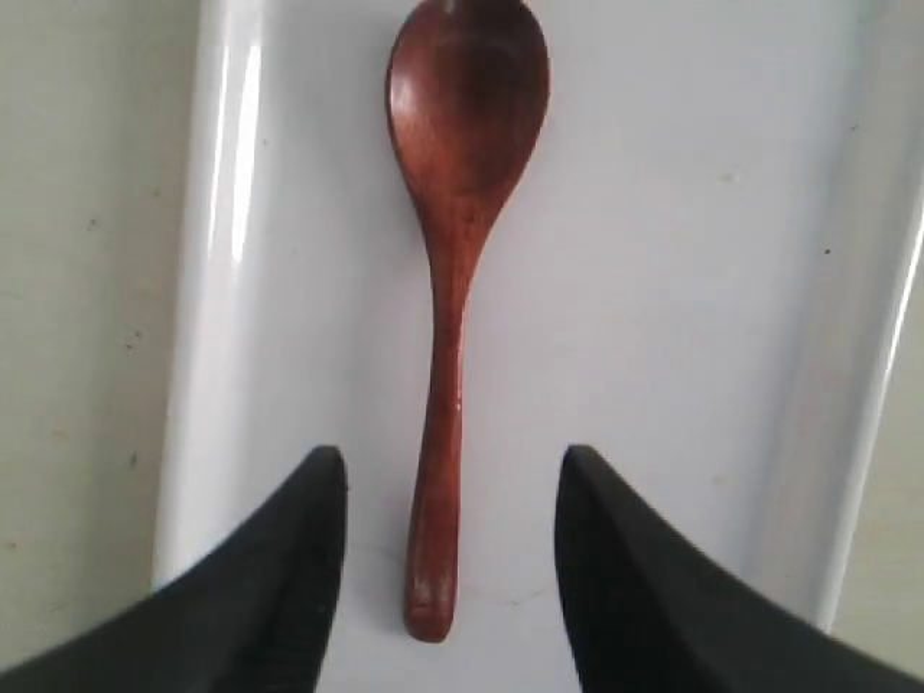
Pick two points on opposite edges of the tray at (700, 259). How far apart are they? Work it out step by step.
Actual span ~ 20.2 cm
Edges: (176, 346), (894, 346)
Span in the image = 894 - 176 = 718 px
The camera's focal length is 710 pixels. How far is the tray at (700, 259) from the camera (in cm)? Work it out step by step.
Depth = focal length * actual span / span in the image = 710 * 20.2 / 718 = 20.0 cm
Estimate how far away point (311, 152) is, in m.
0.192
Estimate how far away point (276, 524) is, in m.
0.090
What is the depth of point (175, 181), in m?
0.193
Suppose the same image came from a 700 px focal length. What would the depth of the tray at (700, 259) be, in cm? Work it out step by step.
Depth = focal length * actual span / span in the image = 700 * 20.2 / 718 = 19.7 cm
